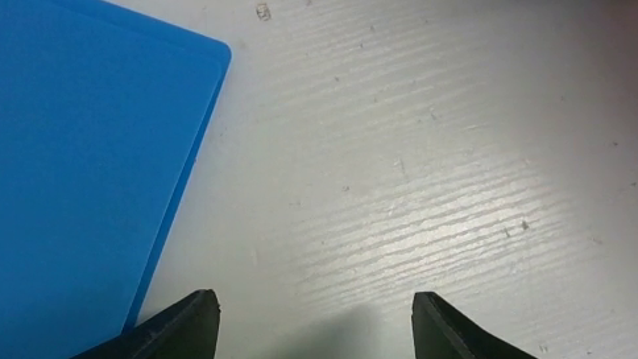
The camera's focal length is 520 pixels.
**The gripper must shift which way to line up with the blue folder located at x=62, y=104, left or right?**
Left

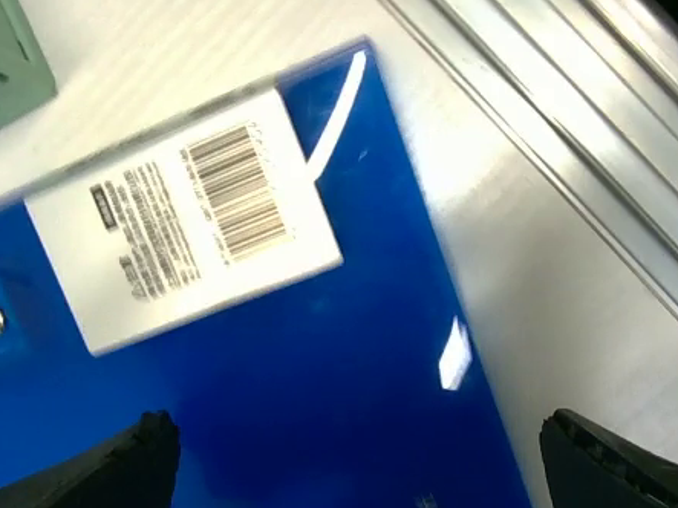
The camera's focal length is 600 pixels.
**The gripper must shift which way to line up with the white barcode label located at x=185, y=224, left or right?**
Left

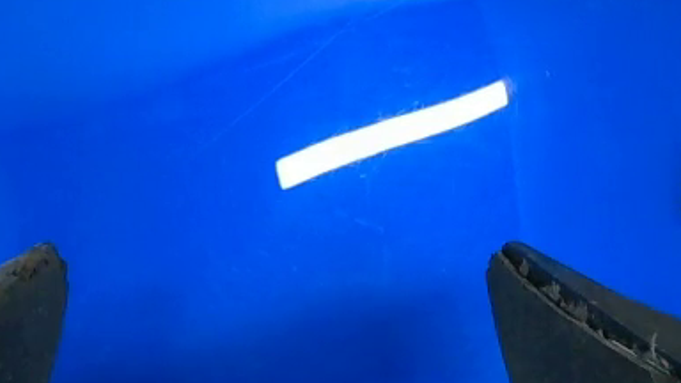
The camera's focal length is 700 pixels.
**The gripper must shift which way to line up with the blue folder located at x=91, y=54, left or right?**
Left

